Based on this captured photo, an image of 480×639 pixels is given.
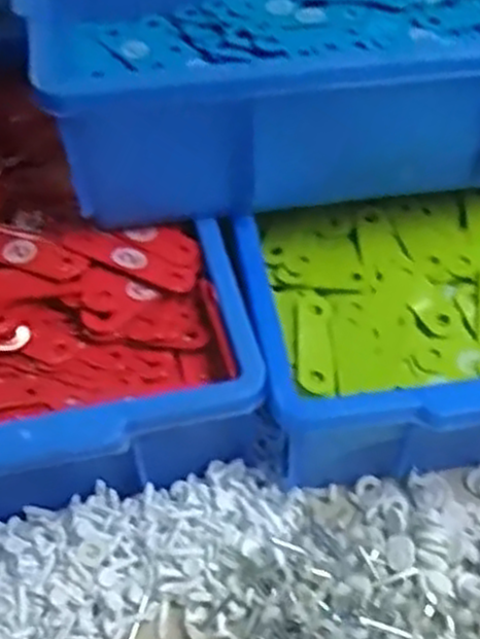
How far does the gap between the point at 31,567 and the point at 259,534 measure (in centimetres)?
12.3

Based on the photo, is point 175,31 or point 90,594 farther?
point 175,31

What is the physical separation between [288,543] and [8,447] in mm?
157

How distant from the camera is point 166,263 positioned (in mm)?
483

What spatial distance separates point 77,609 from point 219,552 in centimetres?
8.1

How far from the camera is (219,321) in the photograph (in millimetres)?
450

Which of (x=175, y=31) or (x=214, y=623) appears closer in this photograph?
(x=214, y=623)

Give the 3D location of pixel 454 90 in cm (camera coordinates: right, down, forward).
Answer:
(11.8, -12.5, 45.4)

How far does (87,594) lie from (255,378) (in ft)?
0.49

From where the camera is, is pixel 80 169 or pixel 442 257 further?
pixel 442 257

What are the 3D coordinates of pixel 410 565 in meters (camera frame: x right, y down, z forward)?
(0.093, 0.135, 0.421)

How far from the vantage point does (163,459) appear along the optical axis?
1.466ft

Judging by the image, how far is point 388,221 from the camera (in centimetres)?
55.9

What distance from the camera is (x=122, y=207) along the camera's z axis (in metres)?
0.49

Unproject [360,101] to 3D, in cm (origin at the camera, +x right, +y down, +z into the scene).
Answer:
(6.5, -11.6, 44.8)

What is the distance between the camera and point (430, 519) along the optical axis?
1.461 ft

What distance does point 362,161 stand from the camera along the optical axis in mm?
483

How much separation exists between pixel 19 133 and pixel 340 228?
0.749ft

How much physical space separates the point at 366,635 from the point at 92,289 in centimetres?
24.4

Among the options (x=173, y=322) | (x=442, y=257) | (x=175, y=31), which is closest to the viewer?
(x=173, y=322)

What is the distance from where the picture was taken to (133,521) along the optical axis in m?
0.45

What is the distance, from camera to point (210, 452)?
1.523 feet

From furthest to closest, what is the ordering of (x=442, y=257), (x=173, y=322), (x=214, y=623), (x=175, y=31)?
(x=175, y=31) → (x=442, y=257) → (x=173, y=322) → (x=214, y=623)
